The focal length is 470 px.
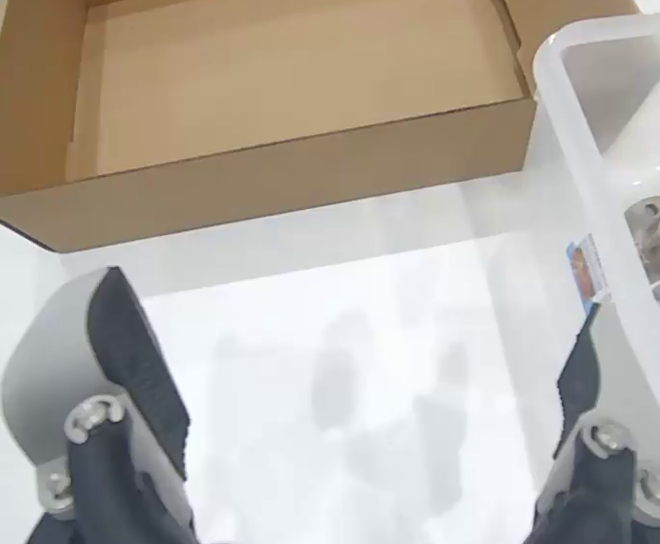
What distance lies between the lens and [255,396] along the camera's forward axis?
0.223 meters

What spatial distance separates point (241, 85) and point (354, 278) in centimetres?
14.8

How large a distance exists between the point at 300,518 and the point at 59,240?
0.621ft

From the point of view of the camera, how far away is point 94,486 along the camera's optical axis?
7.3cm

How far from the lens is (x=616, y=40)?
0.168 meters

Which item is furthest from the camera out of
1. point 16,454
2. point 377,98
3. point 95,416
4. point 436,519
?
point 377,98

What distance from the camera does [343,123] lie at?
276mm

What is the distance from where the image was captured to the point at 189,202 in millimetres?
236

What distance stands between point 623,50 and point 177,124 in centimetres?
23.4

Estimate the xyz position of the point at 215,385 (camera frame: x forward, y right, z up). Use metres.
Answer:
(0.228, -0.056, -0.056)

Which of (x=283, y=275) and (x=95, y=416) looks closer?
(x=95, y=416)

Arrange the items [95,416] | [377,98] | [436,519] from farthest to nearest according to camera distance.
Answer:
[377,98], [436,519], [95,416]

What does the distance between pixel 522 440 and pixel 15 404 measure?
0.195 m

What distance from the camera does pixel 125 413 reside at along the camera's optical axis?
83 millimetres

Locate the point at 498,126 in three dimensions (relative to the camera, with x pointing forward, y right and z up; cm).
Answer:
(21.4, 7.7, 6.7)

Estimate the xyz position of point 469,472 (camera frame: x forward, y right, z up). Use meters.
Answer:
(0.202, 0.062, -0.089)

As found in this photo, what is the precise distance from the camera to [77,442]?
0.078 meters

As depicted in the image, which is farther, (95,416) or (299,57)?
(299,57)

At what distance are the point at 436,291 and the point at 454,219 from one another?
0.042 metres

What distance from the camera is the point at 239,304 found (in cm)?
24.2

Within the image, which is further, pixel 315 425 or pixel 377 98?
pixel 377 98

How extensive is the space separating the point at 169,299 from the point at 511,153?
192 millimetres

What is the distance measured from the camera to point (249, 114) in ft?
0.936
